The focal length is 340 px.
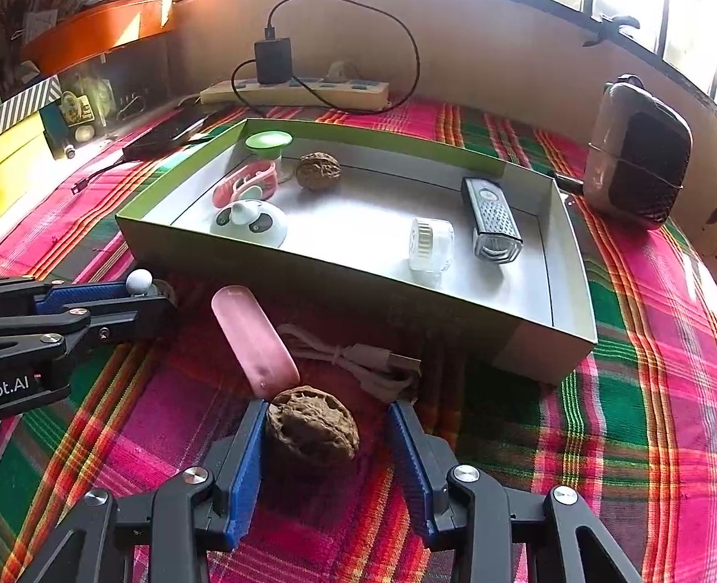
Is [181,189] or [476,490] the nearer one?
[476,490]

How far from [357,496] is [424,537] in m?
0.047

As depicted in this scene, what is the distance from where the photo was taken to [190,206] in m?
0.211

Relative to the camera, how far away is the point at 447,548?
60mm

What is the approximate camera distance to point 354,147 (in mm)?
240

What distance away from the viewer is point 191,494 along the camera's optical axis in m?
0.060

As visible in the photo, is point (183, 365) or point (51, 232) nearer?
point (183, 365)

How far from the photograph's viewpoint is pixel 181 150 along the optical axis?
29.1 cm

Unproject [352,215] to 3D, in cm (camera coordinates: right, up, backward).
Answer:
(-0.3, 4.7, -20.9)

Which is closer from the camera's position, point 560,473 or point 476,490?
point 476,490

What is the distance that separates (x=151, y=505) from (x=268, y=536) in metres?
0.049

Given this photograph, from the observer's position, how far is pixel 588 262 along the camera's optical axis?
0.205 metres

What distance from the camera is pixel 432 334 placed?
5.43 inches

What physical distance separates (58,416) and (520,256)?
26.7 cm

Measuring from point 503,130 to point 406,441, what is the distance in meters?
0.431

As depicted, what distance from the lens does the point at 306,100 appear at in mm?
380

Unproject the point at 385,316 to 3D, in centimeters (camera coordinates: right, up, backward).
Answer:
(1.1, -1.0, -13.9)
